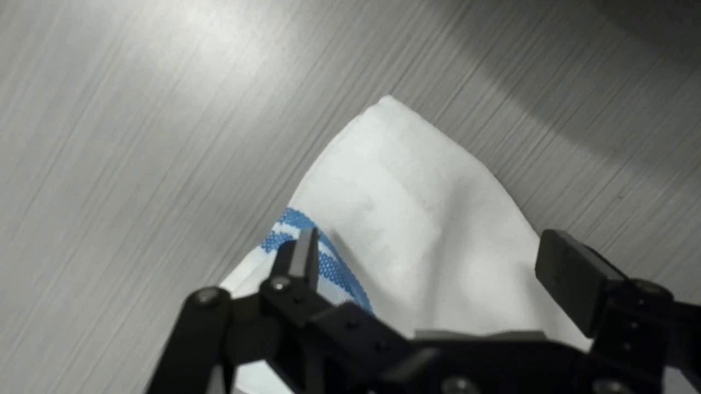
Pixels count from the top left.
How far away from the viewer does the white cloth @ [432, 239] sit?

0.164m

